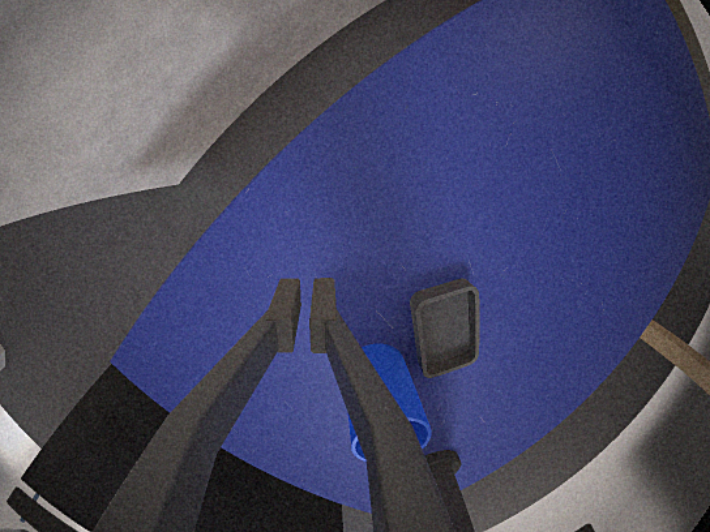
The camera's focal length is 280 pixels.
to reach the tray near 445,326 do the jaws go right? Answer yes or no. Answer: yes
Relative to the gripper's current aim, how far over and up or down is pixel 93,67? No need to be exact. Answer: left 28 centimetres, up 22 centimetres
Current distance from fingertips to pixel 219,244? No need to be exact. Answer: roughly 14 centimetres
